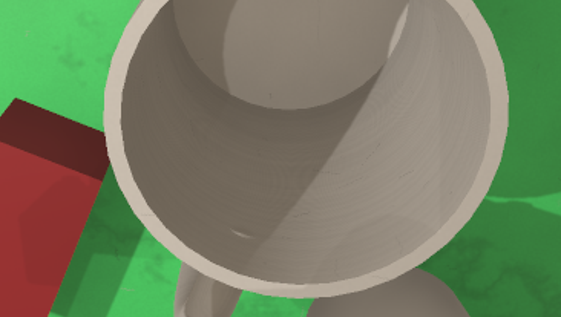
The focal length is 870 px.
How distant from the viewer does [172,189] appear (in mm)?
173

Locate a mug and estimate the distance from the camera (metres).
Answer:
(301,97), 0.246 metres

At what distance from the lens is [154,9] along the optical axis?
0.142 m

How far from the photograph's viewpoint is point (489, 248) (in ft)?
0.890

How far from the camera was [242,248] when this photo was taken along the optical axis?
0.172m

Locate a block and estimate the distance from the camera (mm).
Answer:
(19,227), 233 mm

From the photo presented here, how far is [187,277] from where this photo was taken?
8.43 inches

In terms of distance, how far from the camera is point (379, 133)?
0.211 m

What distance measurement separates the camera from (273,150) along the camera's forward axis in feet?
0.721
